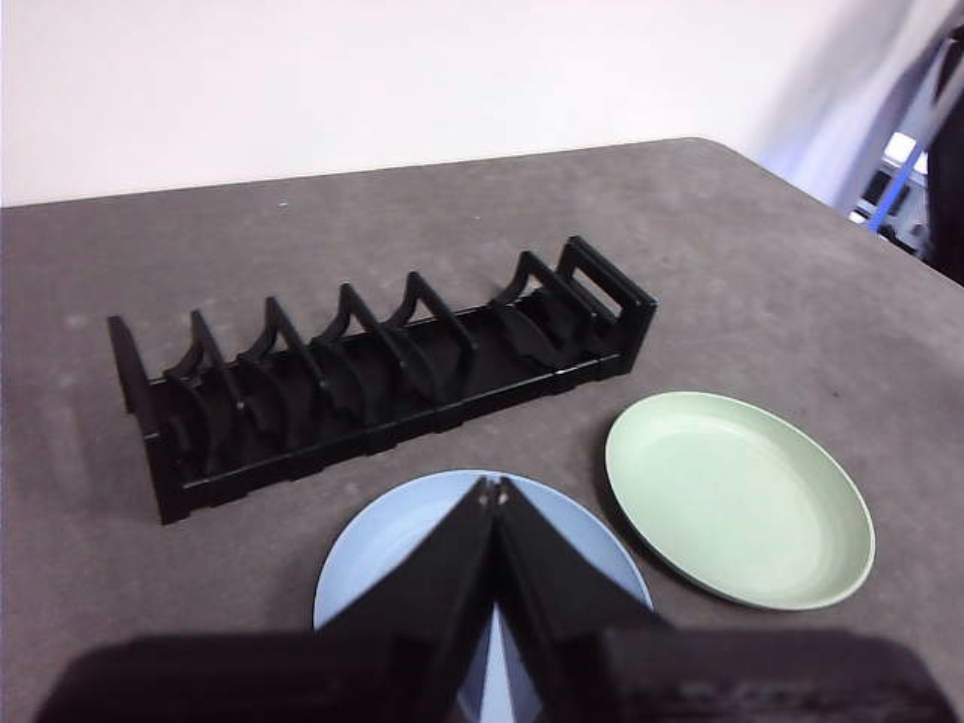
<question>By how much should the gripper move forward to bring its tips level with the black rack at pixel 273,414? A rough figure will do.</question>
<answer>Estimated 0.33 m.</answer>
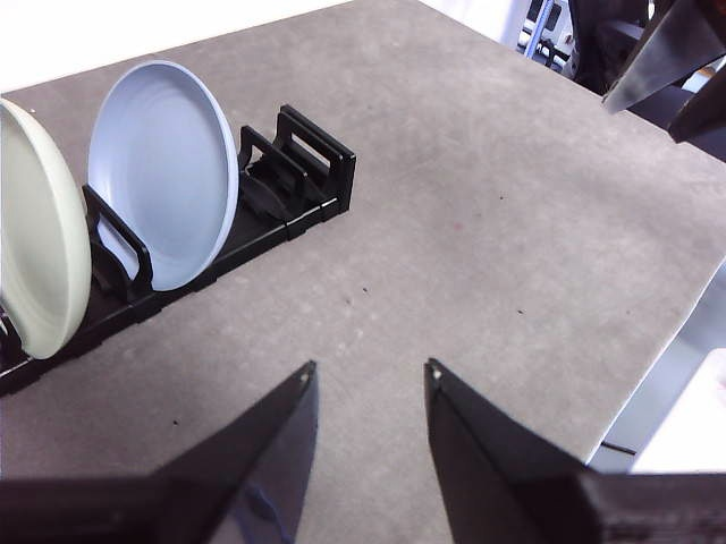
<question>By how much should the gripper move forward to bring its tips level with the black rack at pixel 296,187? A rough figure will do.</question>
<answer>Estimated 0.42 m.</answer>
